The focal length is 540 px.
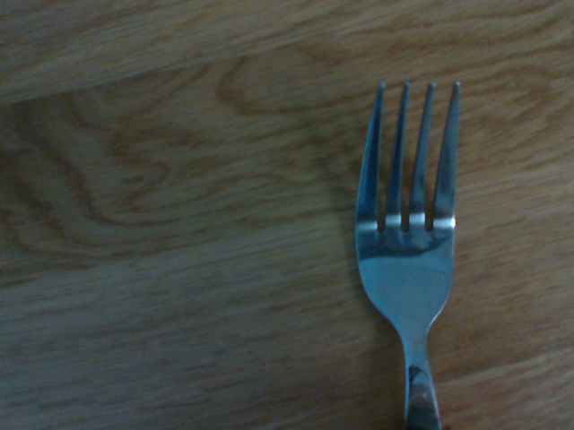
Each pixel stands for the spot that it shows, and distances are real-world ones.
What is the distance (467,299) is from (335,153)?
2.12 inches

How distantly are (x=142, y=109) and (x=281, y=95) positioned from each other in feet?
0.127

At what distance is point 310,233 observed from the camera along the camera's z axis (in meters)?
0.149

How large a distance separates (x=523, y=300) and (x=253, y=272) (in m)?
0.074

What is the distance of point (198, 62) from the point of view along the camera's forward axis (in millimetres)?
153

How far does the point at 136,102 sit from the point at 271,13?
4.6 centimetres

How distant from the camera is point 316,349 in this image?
0.146 meters

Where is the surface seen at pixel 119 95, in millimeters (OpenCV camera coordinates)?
(-47, -32, 151)

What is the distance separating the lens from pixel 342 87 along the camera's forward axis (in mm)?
154

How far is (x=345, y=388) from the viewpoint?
14.5cm

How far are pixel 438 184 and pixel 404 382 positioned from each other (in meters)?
0.054

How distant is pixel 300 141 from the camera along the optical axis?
15.2 centimetres

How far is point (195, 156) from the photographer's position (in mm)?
150

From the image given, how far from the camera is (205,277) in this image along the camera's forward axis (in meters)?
0.147

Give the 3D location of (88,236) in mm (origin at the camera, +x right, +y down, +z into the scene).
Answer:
(-54, 7, 147)

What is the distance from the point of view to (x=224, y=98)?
0.500ft

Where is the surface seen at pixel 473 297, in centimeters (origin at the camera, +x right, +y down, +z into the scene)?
(5.0, 2.4, 14.9)

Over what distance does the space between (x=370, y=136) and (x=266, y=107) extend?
30 mm
